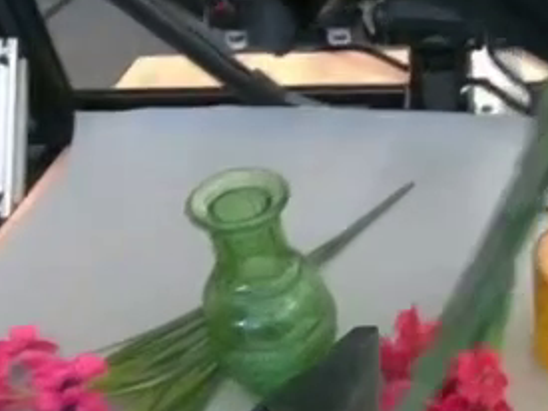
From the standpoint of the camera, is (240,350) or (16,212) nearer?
(240,350)

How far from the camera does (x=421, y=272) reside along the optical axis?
449mm

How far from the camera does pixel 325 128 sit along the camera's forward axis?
1.958ft

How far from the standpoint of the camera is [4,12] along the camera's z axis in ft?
1.952

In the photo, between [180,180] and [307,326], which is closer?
[307,326]

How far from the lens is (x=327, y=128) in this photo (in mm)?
596

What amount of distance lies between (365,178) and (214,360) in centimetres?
21.3

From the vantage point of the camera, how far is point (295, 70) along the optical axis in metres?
0.712

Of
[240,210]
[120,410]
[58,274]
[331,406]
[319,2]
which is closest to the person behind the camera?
[331,406]

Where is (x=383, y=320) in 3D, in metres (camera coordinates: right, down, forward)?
(0.073, 0.076, 0.421)

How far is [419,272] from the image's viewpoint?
450mm

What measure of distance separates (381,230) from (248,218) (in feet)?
0.642

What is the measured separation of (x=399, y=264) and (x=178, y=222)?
0.608ft

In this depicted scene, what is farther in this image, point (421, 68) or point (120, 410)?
point (421, 68)

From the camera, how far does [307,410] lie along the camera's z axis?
73 millimetres

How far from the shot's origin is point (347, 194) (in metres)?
0.530

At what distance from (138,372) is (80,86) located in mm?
396

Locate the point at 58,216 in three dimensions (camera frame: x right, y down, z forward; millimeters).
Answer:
(-170, 10, 575)

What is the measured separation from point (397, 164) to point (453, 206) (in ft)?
0.246

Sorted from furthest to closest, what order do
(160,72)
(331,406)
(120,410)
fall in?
(160,72) → (120,410) → (331,406)

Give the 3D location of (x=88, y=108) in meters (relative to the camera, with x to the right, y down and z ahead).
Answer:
(-0.175, -0.093, 0.689)

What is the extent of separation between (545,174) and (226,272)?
20.5 centimetres

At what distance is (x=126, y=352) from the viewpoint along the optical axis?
426 mm
